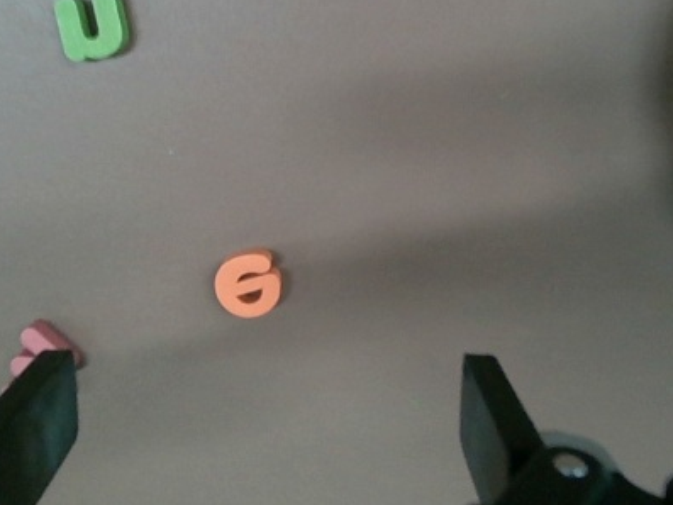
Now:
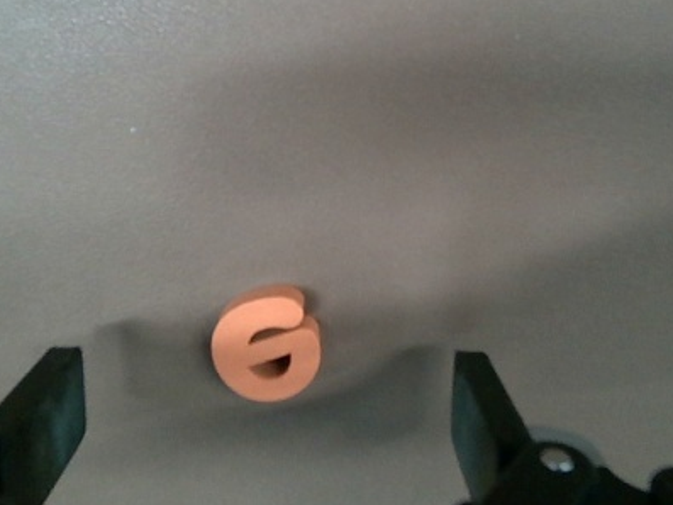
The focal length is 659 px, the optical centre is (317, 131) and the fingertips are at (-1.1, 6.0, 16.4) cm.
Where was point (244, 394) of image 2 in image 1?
[234, 312]
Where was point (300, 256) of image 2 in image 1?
[272, 229]
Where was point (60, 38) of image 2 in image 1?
[128, 97]
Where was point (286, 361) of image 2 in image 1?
[259, 293]
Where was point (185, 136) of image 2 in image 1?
[203, 156]
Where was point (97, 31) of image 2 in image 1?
[152, 92]
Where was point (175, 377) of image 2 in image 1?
[191, 302]
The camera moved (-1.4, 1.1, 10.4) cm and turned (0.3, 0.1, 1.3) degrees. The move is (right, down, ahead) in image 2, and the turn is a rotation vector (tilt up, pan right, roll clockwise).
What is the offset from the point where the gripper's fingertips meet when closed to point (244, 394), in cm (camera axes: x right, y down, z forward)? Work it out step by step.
Match in image 1: (234, 312)
Lens distortion: small
With the camera's turn undone = (234, 312) rotated by (-0.3, -0.1, -1.3) degrees = (237, 318)
Disparity in y = 318 - 394 = -76 px
Pixels from centre = 318 - 131 = 187 px
Depth = (focal length * move down - pixels from centre * move ahead) / disparity = (659 * 1.1 - 187 * 10.4) / (-76) = (724.9 - 1944.8) / (-76) = -1219.9 / (-76) = 16.1 cm
Right of the camera = (x - centre x) * depth / focal length = (244 - 317) * 16.1 / 659 = -1.8 cm
Down from the camera = (y - centre y) * depth / focal length = (394 - 131) * 16.1 / 659 = 6.4 cm
From the fingertips = (right, down, depth) - fingertips = (-1.8, 6.4, 16.1) - (-1.1, 6.0, 16.4) = (-0.7, 0.4, -0.3) cm
Between the fingers? yes
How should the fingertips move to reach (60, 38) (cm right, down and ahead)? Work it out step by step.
Match in image 1: (128, 97)
Lens distortion: small
With the camera's turn undone = (128, 97) rotated by (-0.3, -0.1, -1.3) degrees = (126, 105)
Disparity in y = 105 - 38 = 67 px
Pixels from centre = 105 - 131 = -26 px
Depth = (focal length * move down - pixels from centre * move ahead) / disparity = (659 * 1.1 - (-26) * 10.4) / 67 = (724.9 - (-270.4)) / 67 = 995.3 / 67 = 14.9 cm
Right of the camera = (x - centre x) * depth / focal length = (60 - 317) * 14.9 / 659 = -5.8 cm
Down from the camera = (y - centre y) * depth / focal length = (38 - 131) * 14.9 / 659 = -2.1 cm
From the fingertips = (right, down, depth) - fingertips = (-5.8, -2.1, 14.9) - (-1.1, 6.0, 16.4) = (-4.7, -8.1, -1.5) cm
Between the fingers? no
